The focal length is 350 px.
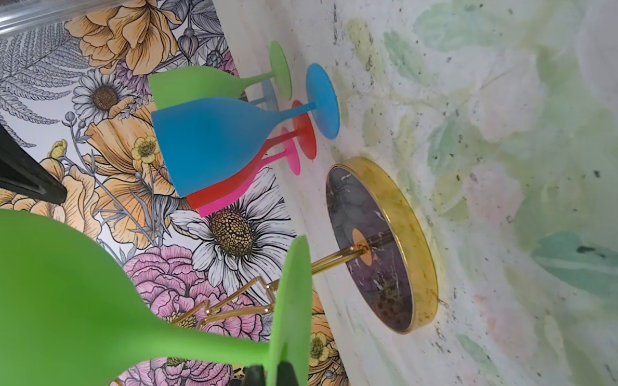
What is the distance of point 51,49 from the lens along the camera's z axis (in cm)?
71.8

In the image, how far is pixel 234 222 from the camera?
75.2 centimetres

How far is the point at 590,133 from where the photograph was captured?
0.142 metres

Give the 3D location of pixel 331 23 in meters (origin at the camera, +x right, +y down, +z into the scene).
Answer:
(0.017, -0.132, 0.294)

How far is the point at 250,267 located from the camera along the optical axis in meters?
0.746

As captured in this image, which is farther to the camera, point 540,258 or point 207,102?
point 207,102

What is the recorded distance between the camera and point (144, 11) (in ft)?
2.541

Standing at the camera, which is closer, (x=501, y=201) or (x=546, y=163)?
(x=546, y=163)

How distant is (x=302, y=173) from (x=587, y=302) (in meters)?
0.401

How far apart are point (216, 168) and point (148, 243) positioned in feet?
1.596

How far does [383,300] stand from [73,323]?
28.8cm

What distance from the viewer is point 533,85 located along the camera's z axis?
15.5 centimetres

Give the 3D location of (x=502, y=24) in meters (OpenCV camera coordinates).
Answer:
(0.080, -0.067, 0.157)

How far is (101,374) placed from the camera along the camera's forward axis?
9.5cm

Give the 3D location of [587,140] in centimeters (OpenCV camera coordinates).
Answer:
(10.3, -1.9, 14.4)

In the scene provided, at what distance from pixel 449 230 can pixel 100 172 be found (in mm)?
717

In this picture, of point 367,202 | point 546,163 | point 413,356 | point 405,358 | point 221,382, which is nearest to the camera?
point 546,163

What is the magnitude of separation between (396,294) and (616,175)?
0.189 m

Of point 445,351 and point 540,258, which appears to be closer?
point 540,258

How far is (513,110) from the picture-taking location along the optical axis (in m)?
0.167

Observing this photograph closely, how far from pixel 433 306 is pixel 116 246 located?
25.45 inches

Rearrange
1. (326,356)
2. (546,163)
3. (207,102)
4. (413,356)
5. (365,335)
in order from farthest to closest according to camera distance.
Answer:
(326,356)
(365,335)
(413,356)
(207,102)
(546,163)

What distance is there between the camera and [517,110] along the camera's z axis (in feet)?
0.543
